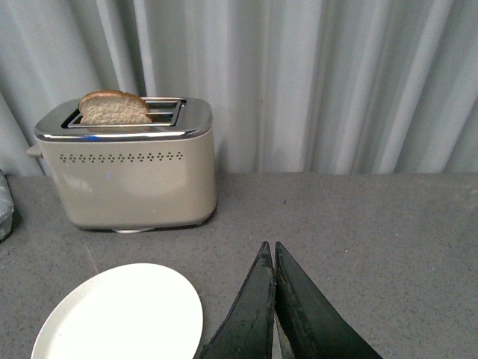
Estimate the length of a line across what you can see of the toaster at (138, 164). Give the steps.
True size ≈ 24.0 cm
Edge pixels: (48, 167), (214, 163)
Size in pixels = √((214 − 48)² + (167 − 163)²) = 166 px
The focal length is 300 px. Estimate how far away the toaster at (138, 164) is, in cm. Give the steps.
Depth = focal length × true size ÷ size in pixels = 300 × 24.0 ÷ 166 = 43.4 cm
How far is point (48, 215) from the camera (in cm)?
53.7
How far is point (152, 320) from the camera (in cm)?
36.8
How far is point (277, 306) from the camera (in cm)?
8.4
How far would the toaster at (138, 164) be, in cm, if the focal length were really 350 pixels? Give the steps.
Depth = focal length × true size ÷ size in pixels = 350 × 24.0 ÷ 166 = 50.6 cm
